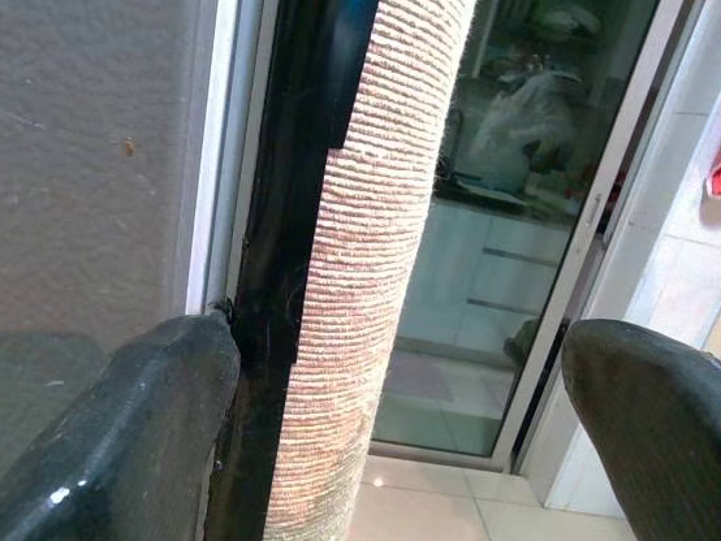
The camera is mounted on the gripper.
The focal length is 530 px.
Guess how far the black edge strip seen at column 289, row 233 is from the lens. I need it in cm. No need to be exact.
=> 9cm.
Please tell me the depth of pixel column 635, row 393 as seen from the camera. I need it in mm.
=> 77mm.
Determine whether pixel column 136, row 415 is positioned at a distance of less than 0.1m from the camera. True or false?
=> True.
